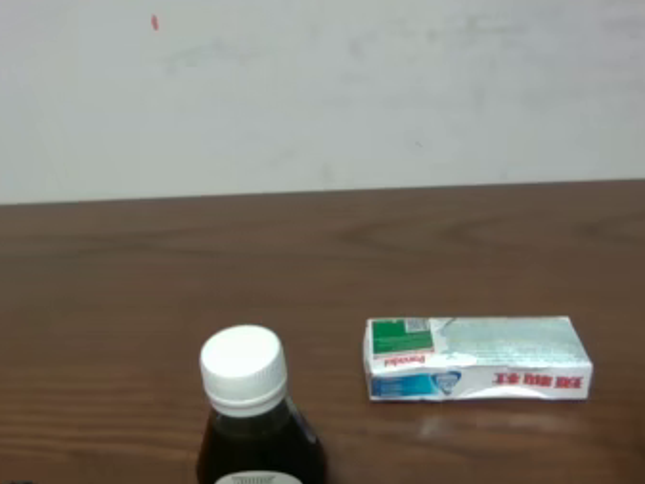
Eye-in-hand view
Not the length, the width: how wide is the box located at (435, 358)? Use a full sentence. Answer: The box located at (435, 358) has a width of 46 mm.
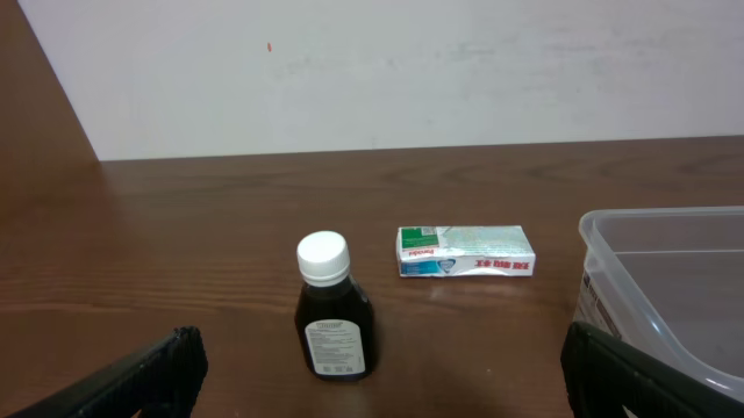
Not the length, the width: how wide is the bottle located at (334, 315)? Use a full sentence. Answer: The bottle located at (334, 315) has a width of 47 mm.
